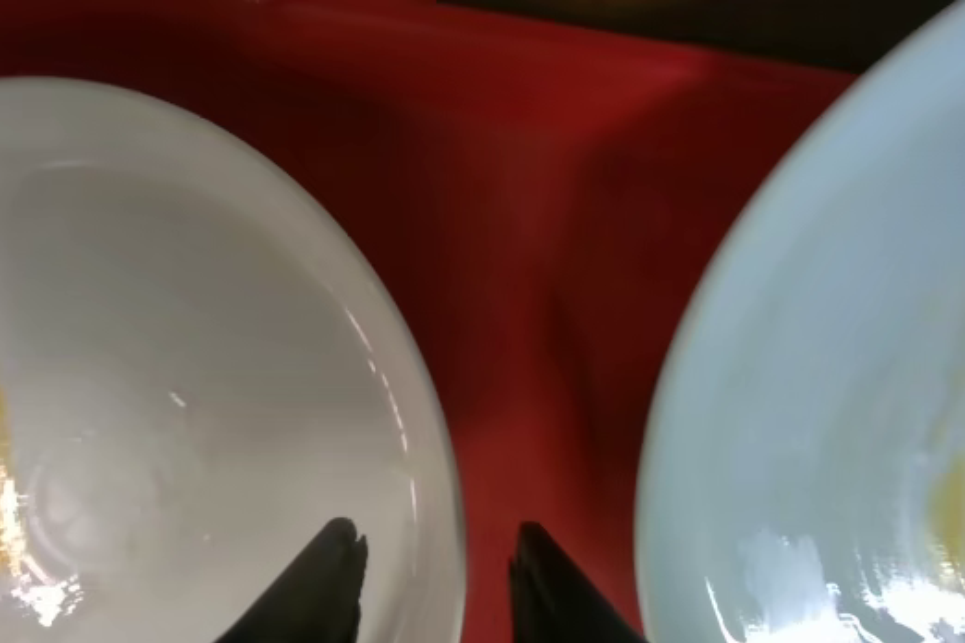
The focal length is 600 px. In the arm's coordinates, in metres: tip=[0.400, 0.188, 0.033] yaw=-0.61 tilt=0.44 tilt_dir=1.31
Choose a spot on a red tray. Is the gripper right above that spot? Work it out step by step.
Red tray: pixel (548, 241)
Where the gripper would land: (456, 489)
Error right in the picture ~ 0.019 m
Error up in the picture ~ 0.053 m
Picture right, in the arm's axes = (cos(yaw), sin(yaw)) = (cos(-0.61), sin(-0.61)) = (0.820, -0.573)
Picture up, in the arm's axes = (-sin(yaw), cos(yaw)) = (0.573, 0.820)
Move = error right * picture right + error up * picture up = 0.019 * (0.820, -0.573) + 0.053 * (0.573, 0.820) = (0.046, 0.033) m
Target = tip + move = (0.400, 0.188) + (0.046, 0.033) = (0.446, 0.221) m
Length of the move = sqrt(0.046**2 + 0.033**2) = 0.057 m
Lined up (within 0.02 m)? 0.057 >= 0.02, so no
